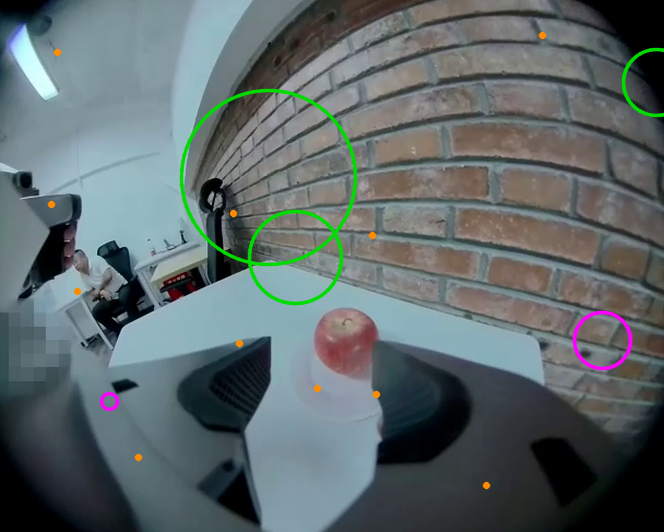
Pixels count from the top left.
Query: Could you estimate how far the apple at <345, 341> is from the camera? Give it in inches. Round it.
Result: 7 inches
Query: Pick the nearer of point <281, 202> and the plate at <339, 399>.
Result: The plate at <339, 399>
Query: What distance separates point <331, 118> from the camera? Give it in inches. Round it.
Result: 10 inches
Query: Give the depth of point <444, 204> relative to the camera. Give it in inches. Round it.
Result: 8 inches
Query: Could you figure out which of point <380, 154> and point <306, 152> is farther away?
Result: Point <306, 152>
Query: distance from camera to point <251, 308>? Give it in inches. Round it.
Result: 14 inches
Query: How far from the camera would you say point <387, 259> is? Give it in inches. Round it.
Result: 12 inches
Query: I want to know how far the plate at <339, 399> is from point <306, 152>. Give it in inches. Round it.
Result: 18 inches
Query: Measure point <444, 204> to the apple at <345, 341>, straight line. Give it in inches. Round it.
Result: 9 inches
